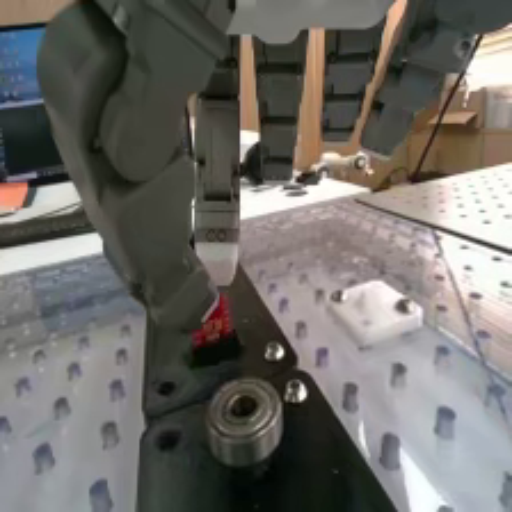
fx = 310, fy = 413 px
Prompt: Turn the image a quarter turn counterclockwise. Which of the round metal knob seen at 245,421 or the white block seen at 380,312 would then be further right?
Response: the round metal knob

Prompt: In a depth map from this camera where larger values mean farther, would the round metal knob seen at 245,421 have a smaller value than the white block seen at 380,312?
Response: yes

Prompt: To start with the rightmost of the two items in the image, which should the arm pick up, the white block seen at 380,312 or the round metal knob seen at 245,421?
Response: the white block

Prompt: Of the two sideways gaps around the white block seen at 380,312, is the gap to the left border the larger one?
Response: yes

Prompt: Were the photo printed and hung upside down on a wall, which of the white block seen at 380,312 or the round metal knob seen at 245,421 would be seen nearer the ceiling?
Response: the round metal knob

